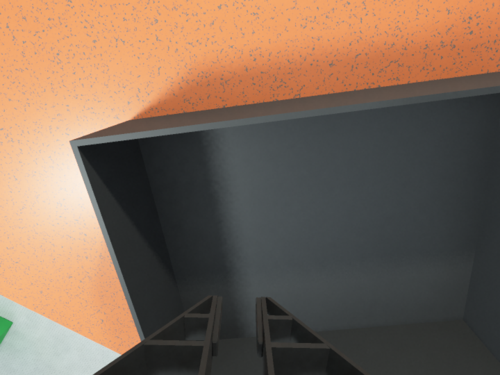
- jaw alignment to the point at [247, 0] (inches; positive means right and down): (0.1, -4.9)
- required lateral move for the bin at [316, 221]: right
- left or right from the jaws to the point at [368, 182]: right
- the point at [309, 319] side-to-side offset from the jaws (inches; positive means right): 2.7
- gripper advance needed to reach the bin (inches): 6.2
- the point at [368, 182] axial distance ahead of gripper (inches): 6.1
